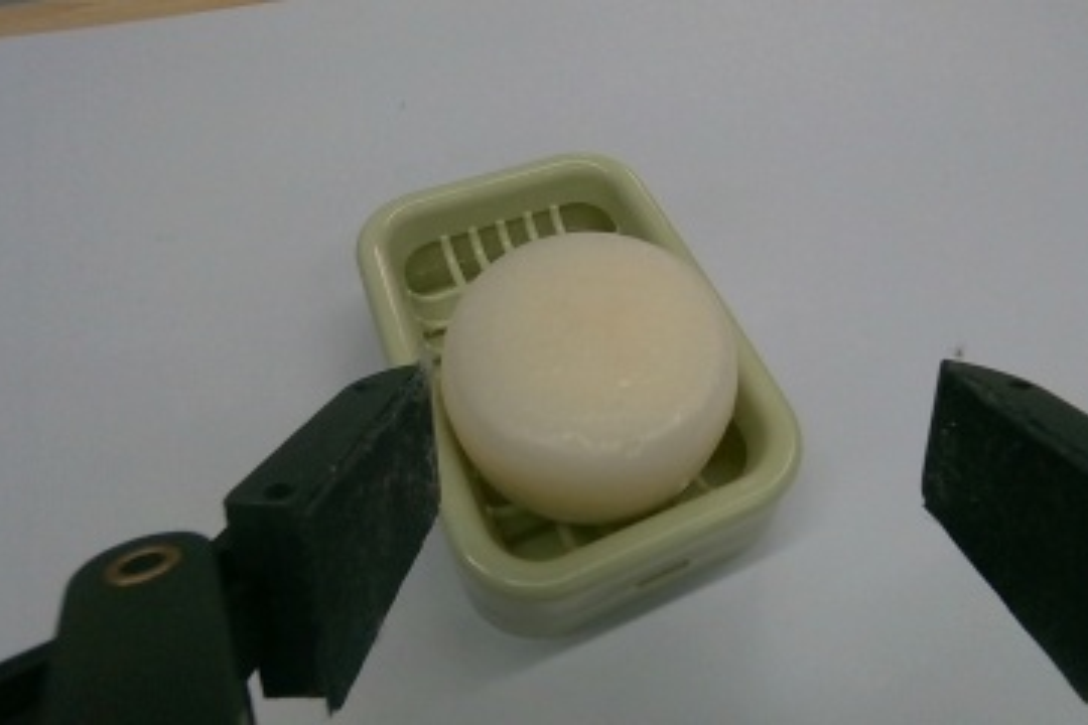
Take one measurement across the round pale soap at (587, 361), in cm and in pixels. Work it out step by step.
Physical size ≈ 6.9 cm
Endpoints: (587, 234), (587, 524)
Apparent size = 524 − 234 = 290 px
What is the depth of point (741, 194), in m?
0.241
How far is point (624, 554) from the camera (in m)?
0.137
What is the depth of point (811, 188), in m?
0.246
